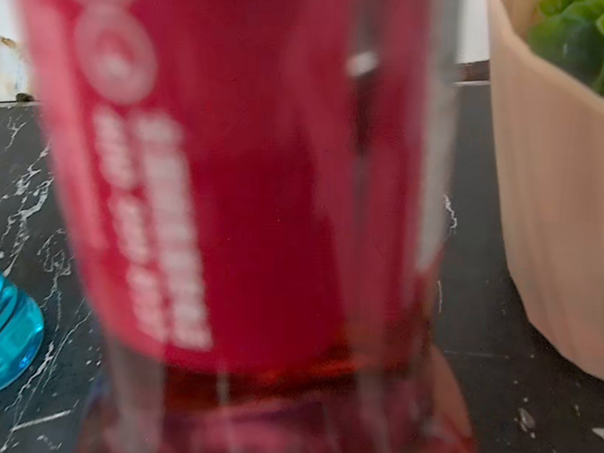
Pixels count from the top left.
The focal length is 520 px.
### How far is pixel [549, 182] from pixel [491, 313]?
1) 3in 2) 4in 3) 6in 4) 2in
2)

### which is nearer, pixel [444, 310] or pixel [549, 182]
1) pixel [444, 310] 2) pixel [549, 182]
2)

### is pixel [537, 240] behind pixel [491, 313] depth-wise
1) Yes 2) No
2)

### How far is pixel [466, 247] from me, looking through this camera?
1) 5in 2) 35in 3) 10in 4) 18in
3)

